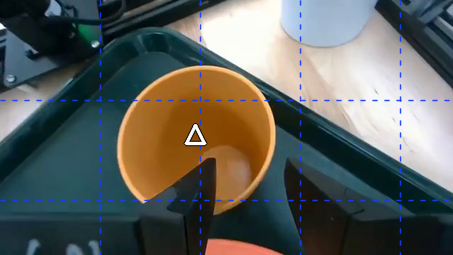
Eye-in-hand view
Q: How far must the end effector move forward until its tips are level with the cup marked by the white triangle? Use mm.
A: 67 mm
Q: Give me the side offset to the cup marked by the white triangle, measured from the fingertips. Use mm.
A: Left by 34 mm
